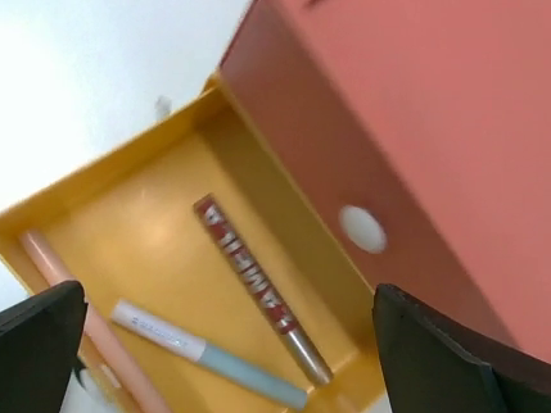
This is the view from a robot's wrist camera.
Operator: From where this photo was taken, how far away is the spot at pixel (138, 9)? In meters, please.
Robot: The spot at pixel (138, 9) sits about 0.382 m away.
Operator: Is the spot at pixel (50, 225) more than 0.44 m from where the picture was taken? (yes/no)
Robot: No.
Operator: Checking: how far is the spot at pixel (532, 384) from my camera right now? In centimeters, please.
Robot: Looks like 7.5 cm.
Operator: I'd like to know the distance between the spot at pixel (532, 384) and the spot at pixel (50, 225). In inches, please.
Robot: They're about 9.9 in apart.
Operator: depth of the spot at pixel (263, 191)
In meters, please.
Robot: 0.309 m from the camera.
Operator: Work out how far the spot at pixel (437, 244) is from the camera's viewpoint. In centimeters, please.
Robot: I'd estimate 18.1 cm.
